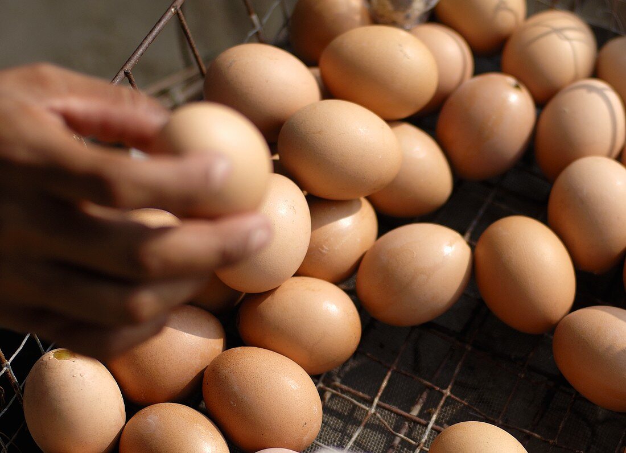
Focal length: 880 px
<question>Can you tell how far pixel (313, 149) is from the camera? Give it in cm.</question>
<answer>39.5 centimeters or so.</answer>
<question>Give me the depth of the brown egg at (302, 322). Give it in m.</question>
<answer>It's about 0.389 meters away.</answer>
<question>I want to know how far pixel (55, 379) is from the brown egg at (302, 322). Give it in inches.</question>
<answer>Straight line: 4.2 inches.</answer>
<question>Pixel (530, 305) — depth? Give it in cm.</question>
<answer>It's roughly 40.5 centimeters from the lens.</answer>
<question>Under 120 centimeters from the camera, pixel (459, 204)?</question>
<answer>Yes.</answer>
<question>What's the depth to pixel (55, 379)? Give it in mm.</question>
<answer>Its depth is about 360 millimeters.</answer>
